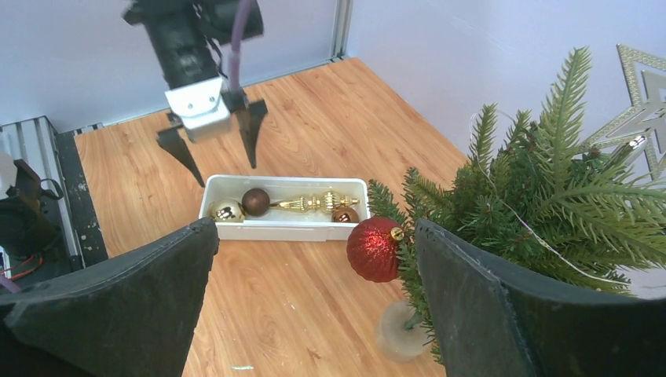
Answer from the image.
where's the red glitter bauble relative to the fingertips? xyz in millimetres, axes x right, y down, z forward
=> (45, 25, 133)
